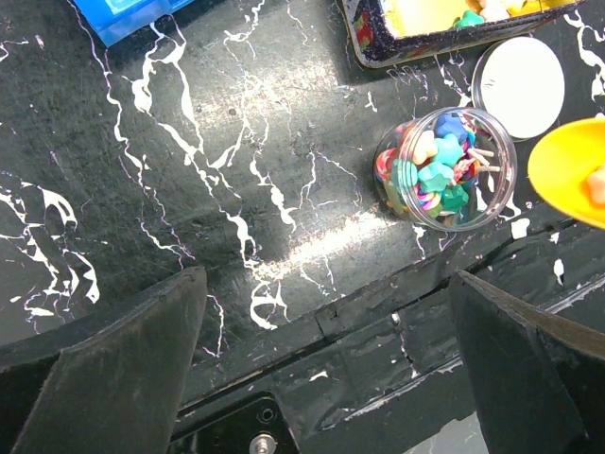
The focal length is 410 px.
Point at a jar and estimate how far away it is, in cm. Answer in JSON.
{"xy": [452, 147], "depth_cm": 27.6}
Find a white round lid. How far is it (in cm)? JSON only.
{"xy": [521, 80], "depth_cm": 33.3}
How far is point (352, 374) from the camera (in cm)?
33.1
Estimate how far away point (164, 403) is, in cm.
11.5
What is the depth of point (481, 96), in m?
0.334
